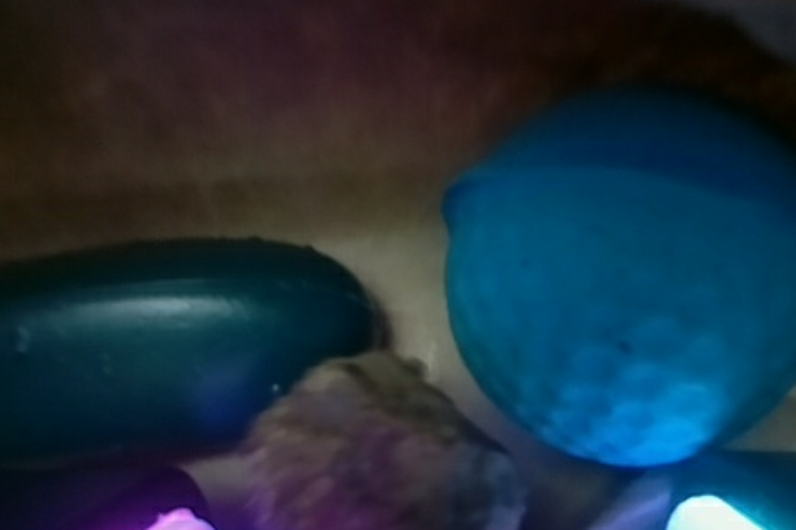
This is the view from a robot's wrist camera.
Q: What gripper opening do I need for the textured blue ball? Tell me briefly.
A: About 3.6 cm across.
